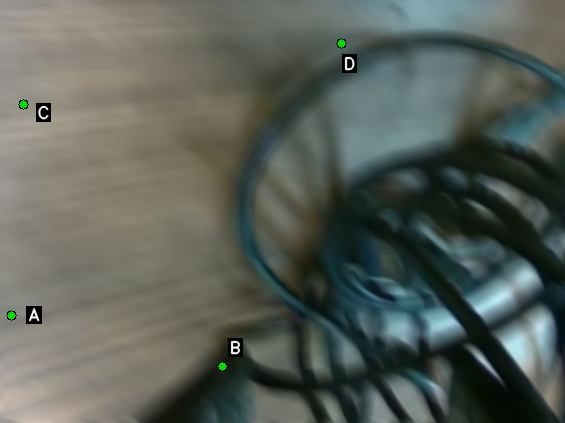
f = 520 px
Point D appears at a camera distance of 129 mm.
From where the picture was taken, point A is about 119 mm away.
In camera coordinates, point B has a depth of 84 mm.
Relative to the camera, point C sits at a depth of 104 mm.
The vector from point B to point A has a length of 59 mm.
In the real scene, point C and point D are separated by 72 mm, point to point.
